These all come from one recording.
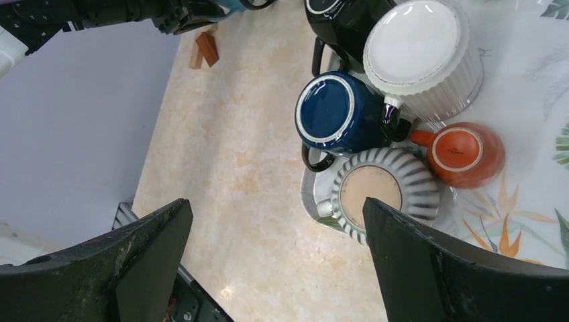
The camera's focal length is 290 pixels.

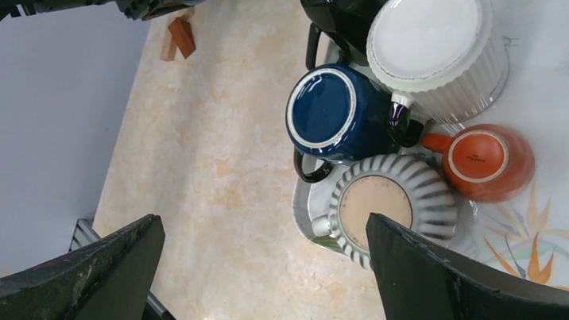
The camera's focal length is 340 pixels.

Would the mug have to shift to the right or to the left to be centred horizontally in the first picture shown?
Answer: left
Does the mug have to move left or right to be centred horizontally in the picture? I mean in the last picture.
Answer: left
